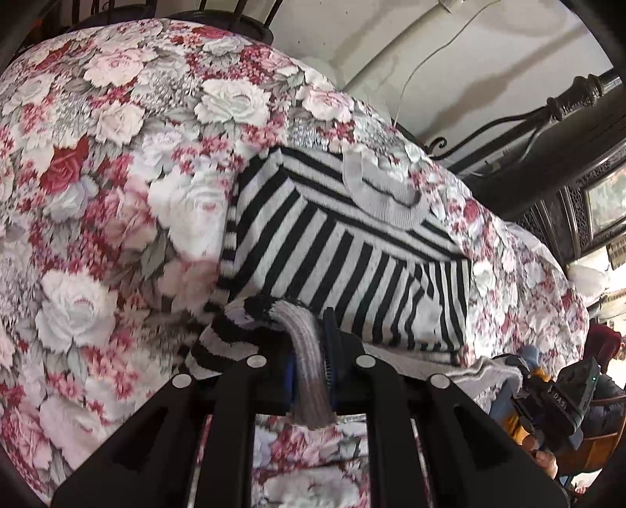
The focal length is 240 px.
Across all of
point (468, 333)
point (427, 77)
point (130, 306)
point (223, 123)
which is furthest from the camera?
point (427, 77)

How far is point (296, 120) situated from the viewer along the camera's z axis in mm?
287

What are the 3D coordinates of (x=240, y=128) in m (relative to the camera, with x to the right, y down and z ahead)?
(-0.091, -0.162, 0.255)

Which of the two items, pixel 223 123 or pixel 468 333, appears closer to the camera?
pixel 223 123

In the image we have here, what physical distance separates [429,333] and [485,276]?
23.1 centimetres

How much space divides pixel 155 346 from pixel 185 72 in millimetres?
330

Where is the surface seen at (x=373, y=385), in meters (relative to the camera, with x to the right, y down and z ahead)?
(0.019, 0.040, 0.067)

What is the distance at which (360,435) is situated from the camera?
0.761 feet

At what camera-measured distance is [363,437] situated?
0.759ft

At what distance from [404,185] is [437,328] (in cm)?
22.8

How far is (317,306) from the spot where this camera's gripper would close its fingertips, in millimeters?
127

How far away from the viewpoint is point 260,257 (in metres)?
0.24

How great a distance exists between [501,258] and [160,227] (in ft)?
2.12

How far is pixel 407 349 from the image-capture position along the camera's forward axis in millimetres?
297

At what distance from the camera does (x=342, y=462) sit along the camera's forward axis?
0.688 ft

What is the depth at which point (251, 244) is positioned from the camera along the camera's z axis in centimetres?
23.9

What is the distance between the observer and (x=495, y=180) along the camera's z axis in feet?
2.52

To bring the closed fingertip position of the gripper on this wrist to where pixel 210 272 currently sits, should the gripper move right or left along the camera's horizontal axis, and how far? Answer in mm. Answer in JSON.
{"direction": "left", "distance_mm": 99}

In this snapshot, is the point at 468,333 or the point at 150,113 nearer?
the point at 150,113

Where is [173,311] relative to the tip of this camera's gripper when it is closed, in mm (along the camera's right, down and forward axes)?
(-130, 13, 62)

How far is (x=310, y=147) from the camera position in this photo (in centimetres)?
29.1

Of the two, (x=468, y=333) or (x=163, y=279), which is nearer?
(x=163, y=279)

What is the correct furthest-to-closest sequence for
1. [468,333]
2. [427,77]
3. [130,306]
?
[427,77]
[468,333]
[130,306]

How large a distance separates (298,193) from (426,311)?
245 millimetres

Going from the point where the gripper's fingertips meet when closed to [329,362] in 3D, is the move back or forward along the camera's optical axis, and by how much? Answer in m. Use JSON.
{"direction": "back", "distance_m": 0.044}

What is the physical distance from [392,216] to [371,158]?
92 mm

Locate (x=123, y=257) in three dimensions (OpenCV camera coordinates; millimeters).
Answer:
(-182, -3, 177)
